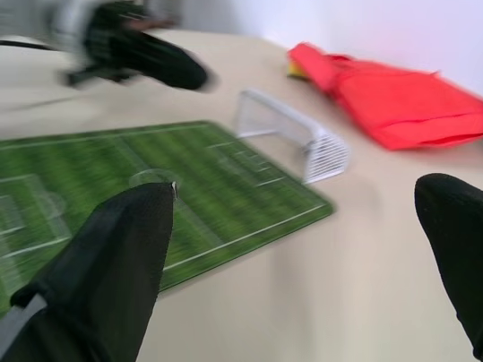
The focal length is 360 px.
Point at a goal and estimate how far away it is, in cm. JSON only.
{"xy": [262, 116], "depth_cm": 39.6}
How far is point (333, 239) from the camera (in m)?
0.263
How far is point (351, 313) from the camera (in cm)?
20.1
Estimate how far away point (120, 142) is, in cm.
32.6
